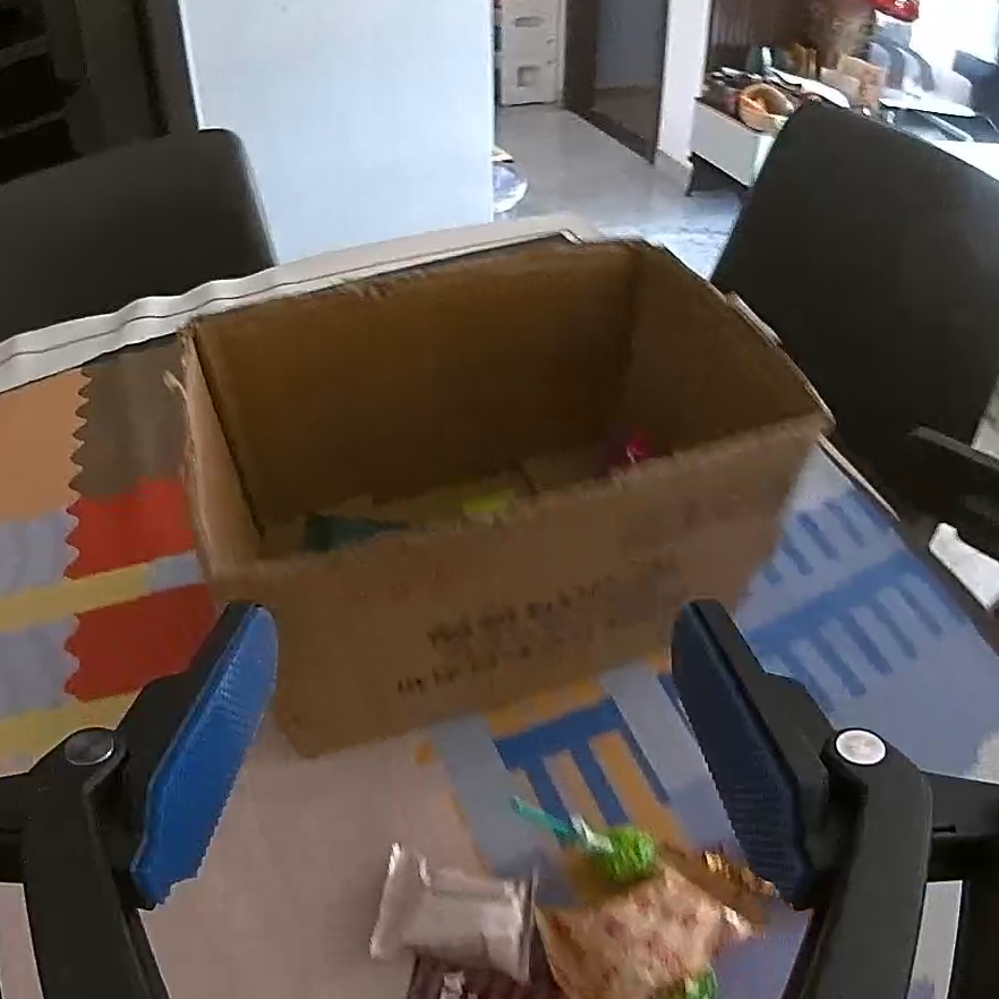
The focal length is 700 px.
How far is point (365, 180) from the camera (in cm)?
136.8
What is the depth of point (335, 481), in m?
0.38
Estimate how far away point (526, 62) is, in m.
3.23
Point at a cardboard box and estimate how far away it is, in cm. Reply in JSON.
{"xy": [478, 378], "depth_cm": 35.9}
